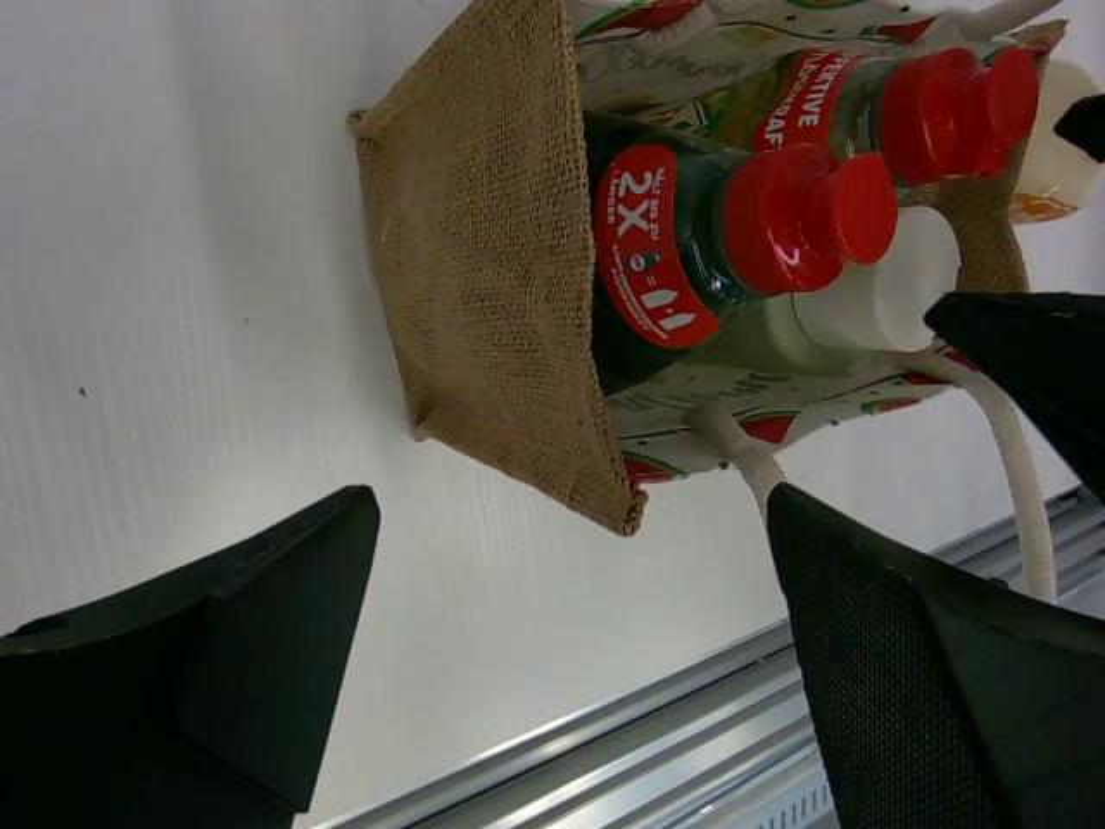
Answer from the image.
[request] How far from the camera would you say the canvas bag located at (470, 151) is? Answer in centimetres. Reply in plain English.
[reply] 19.4 cm or so.
[request] 1.9 cm of clearance, enough for the red cap located at (803, 211)?
[reply] no
[request] dist the red cap located at (803, 211) to the canvas bag located at (470, 151)? Answer in centimetres. Reply in plain English.
[reply] Around 10.4 cm, point to point.
